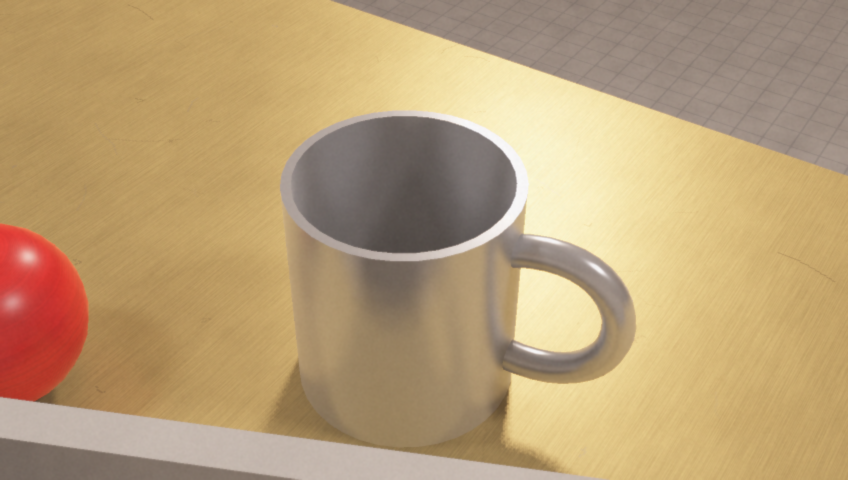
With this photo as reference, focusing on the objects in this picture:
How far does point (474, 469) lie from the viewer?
220 millimetres

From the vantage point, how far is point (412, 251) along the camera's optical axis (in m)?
0.355

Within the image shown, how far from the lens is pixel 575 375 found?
0.308 m

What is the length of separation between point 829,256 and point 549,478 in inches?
8.43

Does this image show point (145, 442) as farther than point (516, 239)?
No

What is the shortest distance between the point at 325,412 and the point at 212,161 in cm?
14.9

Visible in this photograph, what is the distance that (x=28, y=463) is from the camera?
23.1 centimetres

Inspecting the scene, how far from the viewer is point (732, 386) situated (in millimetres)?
337

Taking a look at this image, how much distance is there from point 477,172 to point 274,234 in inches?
4.13

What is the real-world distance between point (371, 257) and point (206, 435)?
66 millimetres

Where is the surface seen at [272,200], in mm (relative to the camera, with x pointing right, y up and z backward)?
(-60, 16, -410)

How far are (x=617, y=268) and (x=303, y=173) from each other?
133 mm

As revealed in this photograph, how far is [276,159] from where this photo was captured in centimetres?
43.1

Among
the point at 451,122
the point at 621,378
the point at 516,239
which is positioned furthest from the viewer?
the point at 621,378

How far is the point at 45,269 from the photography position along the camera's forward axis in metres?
0.309

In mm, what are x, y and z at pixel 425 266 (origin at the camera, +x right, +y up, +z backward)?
(0, -7, -270)

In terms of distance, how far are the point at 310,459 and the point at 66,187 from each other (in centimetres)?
23.8

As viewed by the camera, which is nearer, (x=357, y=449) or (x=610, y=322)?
(x=357, y=449)

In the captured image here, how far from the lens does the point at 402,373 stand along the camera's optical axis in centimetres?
29.6

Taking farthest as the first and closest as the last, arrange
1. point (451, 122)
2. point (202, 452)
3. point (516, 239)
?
1. point (451, 122)
2. point (516, 239)
3. point (202, 452)

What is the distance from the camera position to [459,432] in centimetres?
32.0

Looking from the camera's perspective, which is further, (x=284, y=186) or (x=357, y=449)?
(x=284, y=186)

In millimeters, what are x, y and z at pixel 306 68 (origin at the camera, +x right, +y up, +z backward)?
(-55, 81, -486)
